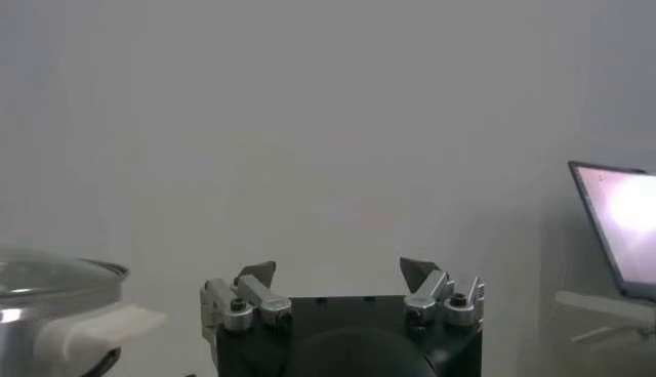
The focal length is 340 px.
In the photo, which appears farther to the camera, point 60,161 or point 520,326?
point 520,326

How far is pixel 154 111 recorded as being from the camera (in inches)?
22.10

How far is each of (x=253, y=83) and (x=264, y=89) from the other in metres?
0.022

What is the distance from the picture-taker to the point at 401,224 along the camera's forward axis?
63.3cm

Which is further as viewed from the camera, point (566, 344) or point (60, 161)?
point (566, 344)

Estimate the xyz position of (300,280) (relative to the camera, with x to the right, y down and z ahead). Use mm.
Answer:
(-52, 151, 598)

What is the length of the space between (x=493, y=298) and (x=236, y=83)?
620 millimetres

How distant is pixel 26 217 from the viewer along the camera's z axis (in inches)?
21.01

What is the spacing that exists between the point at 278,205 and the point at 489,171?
422mm

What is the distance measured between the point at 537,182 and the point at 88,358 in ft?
2.495

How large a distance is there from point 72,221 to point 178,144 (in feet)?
0.690

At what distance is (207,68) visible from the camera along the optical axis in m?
0.573

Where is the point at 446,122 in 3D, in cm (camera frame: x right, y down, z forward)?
(22.6, -14.1, 65.8)

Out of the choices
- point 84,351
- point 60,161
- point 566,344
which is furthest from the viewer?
point 566,344

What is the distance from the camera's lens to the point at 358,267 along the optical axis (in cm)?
61.2

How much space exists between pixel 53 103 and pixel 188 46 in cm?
22.9

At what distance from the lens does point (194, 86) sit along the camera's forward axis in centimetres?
57.1

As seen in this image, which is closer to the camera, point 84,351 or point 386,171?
point 84,351

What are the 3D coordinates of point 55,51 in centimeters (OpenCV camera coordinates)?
(-43.7, -22.7, 53.2)

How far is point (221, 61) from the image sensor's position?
0.577m

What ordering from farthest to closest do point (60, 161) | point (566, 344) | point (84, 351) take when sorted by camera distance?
point (566, 344) → point (60, 161) → point (84, 351)

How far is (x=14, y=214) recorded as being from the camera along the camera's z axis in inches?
20.89

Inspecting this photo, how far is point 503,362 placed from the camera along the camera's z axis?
24.88 inches
